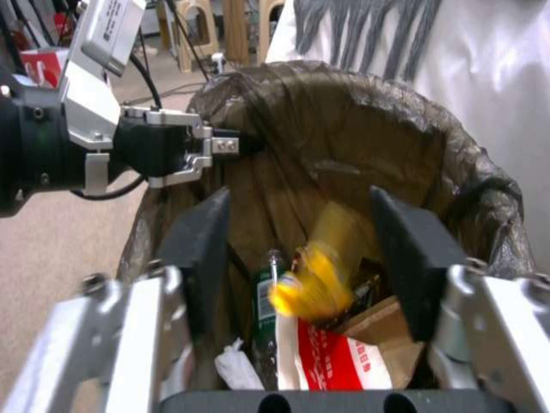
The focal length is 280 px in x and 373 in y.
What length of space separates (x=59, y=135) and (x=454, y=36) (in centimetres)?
40.3

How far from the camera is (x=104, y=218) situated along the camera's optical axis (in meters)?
1.19

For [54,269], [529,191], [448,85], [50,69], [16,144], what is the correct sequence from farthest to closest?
[50,69] > [54,269] > [448,85] > [529,191] > [16,144]

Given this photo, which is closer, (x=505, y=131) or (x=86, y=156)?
(x=86, y=156)

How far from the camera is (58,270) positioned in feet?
3.22

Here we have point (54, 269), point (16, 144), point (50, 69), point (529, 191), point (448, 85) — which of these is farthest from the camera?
point (50, 69)

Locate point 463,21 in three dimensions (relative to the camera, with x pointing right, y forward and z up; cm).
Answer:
(21.8, 32.2, 16.1)

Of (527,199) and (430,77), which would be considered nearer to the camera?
(527,199)

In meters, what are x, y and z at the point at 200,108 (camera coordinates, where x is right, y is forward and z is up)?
(-0.066, 0.245, 0.064)

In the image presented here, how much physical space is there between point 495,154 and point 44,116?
396mm

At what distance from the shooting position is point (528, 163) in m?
0.27

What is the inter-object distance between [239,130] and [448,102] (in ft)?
0.86

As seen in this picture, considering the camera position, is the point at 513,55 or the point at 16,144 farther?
the point at 513,55

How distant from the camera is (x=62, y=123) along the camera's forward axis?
0.563 ft

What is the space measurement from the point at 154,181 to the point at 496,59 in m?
0.34

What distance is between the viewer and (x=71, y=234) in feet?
3.73

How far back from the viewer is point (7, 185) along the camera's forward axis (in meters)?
0.16

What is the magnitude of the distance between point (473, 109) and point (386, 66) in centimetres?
14.9

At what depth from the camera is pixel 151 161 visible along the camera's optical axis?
199mm

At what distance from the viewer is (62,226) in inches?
46.86

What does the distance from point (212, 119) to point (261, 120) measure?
4.4 cm

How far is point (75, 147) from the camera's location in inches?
7.00

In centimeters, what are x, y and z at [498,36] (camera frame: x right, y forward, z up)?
(23.0, 28.6, 13.1)
